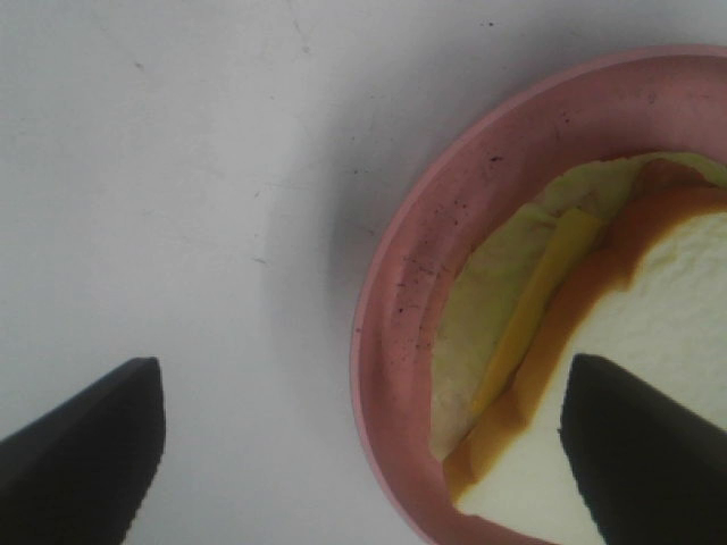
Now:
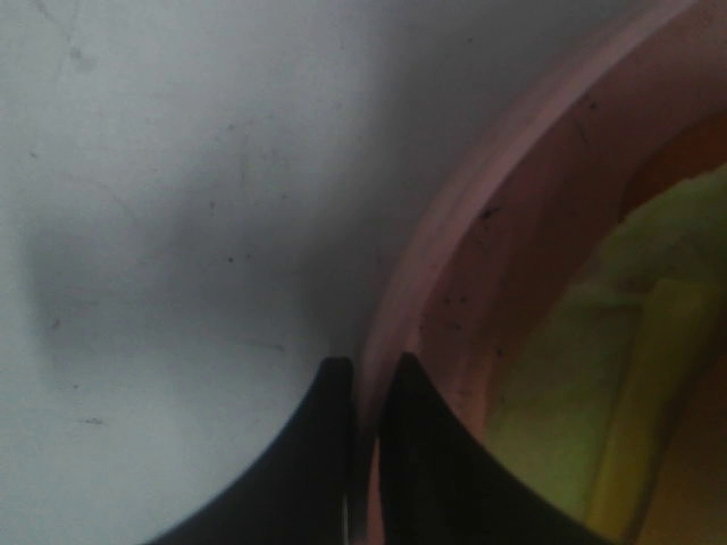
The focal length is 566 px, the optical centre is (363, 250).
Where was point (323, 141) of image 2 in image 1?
[417, 112]
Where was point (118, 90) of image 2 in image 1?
[321, 71]
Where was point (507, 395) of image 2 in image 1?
[502, 272]
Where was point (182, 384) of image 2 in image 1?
[314, 243]
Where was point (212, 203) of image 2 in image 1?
[353, 138]
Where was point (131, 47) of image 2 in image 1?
[332, 51]
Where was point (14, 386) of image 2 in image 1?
[226, 226]
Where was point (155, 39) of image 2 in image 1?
[344, 48]
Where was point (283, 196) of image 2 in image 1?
[391, 140]
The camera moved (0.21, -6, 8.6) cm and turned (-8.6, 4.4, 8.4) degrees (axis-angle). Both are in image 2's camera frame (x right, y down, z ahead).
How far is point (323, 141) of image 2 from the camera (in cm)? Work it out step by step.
Same point in image 1: (417, 112)
Lens distortion: small
Corrected for the turn = (417, 112) rotated by (8.6, -4.4, -8.4) degrees = (347, 15)
Disparity in y = 15 - 141 = -126 px
Pixels from centre = 15 - 250 = -235 px
Depth = (focal length * move down - pixels from centre * move ahead) / disparity = (566 * (-6) - (-235) * 8.6) / (-126) = (-3396 - (-2021)) / (-126) = -1375 / (-126) = 10.9 cm
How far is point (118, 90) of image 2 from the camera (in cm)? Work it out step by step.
Same point in image 1: (321, 71)
Lens distortion: small
Corrected for the turn = (321, 71) rotated by (8.6, -4.4, -8.4) degrees = (239, -18)
Disparity in x = 239 - 118 = 121 px
Pixels from centre = 239 - 363 = -124 px
Depth = (focal length * move right - pixels from centre * move ahead) / disparity = (566 * 0.21 - (-124) * 8.6) / 121 = (118.86 - (-1066.4)) / 121 = 1185.26 / 121 = 9.8 cm
